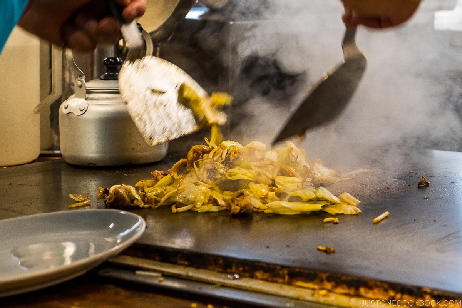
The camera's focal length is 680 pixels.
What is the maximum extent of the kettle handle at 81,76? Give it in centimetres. 14.6
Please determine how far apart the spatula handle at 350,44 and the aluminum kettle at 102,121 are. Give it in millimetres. 459
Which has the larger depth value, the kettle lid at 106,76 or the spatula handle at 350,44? kettle lid
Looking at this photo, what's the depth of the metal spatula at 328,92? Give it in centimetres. 81.9
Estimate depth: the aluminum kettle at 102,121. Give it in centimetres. 111.5
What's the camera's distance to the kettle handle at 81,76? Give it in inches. 44.6
